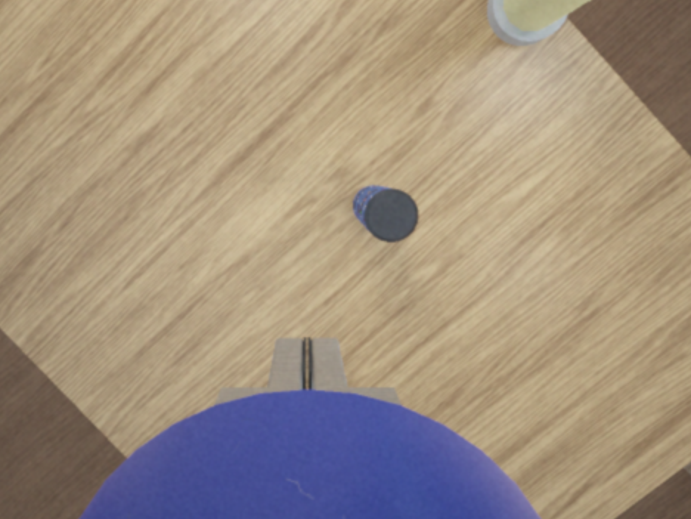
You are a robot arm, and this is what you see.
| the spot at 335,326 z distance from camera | 540 mm |
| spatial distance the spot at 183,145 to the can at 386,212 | 289 mm |
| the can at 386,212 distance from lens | 376 mm |
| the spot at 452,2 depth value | 458 mm |
